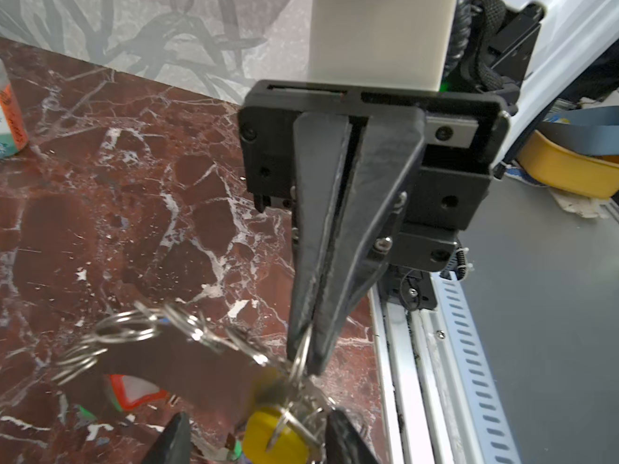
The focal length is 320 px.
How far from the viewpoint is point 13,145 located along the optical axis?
1.111 feet

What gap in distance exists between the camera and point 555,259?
56.4 centimetres

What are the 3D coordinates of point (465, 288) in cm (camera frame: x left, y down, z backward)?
(-20.0, 7.1, -45.2)

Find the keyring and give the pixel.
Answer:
[152, 324]

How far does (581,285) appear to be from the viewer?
0.536 meters

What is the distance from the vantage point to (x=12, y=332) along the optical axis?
0.228m

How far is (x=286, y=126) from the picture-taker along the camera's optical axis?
0.132 m

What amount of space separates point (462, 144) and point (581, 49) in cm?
26.5

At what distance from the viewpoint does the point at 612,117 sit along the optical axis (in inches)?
29.80

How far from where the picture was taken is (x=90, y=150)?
39.2 cm

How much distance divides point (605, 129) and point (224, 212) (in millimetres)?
612

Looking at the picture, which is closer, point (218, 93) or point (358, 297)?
point (358, 297)

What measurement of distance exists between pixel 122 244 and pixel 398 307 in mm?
324

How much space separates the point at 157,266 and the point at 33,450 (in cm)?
17.2

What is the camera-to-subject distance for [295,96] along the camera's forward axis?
13.7 centimetres

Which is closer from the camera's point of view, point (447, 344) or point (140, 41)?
point (447, 344)

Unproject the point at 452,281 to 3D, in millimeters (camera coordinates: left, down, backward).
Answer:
(-185, 63, -453)

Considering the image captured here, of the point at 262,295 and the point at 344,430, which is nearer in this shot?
the point at 344,430
